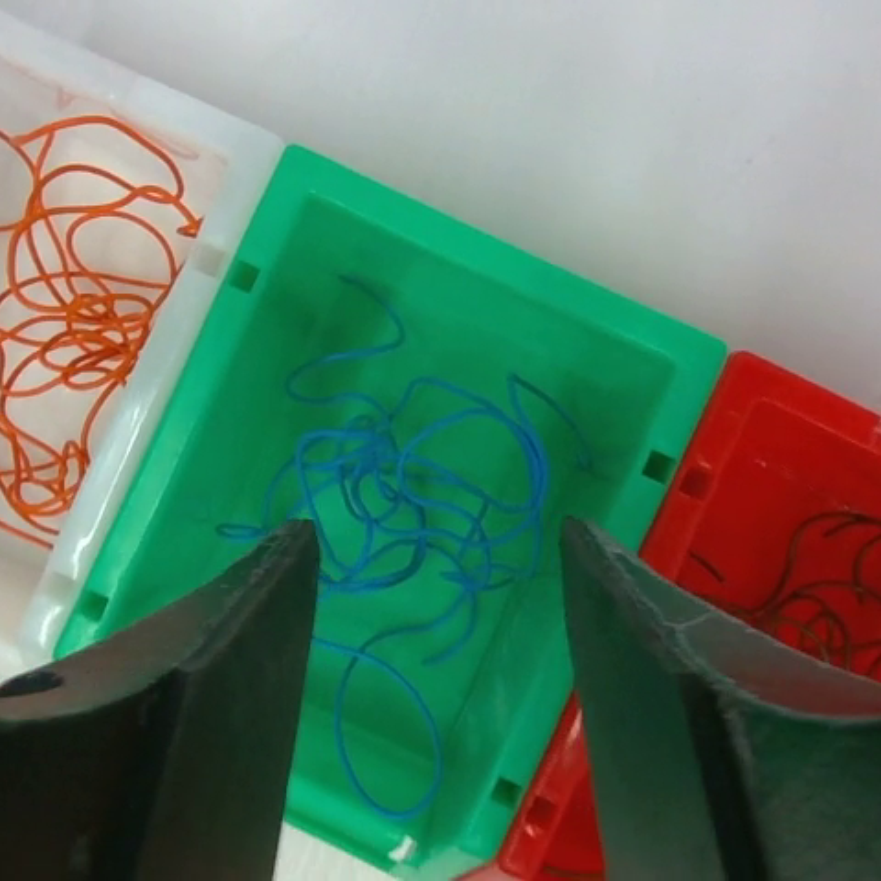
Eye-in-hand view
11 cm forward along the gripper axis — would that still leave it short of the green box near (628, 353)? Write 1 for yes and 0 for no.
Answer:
0
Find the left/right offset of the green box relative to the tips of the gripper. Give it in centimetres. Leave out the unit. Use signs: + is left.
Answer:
-4.9
